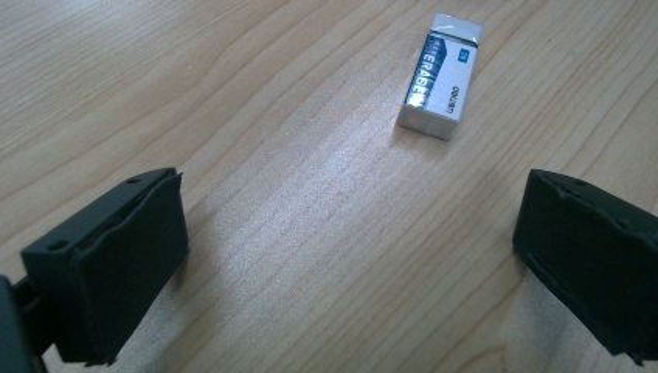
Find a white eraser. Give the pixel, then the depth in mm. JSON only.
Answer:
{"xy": [439, 75], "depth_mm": 105}

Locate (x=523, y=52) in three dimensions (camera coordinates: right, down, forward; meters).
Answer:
(0.073, -0.050, 0.125)

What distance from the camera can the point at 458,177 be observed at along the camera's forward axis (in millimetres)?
105

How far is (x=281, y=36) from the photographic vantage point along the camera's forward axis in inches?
4.96

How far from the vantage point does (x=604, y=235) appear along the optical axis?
0.063 meters

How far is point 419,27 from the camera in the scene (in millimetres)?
129

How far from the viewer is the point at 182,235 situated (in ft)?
0.283

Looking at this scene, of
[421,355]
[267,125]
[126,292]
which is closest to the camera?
[126,292]

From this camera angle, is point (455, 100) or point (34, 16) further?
point (34, 16)

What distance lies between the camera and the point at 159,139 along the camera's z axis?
10.8 centimetres

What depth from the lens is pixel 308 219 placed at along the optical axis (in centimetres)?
9.9

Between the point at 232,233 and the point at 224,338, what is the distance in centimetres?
2.7

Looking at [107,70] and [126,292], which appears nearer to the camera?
[126,292]

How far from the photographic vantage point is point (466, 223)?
99mm

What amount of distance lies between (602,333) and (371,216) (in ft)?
0.186

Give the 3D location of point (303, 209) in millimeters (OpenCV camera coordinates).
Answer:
(-8, 7, 100)
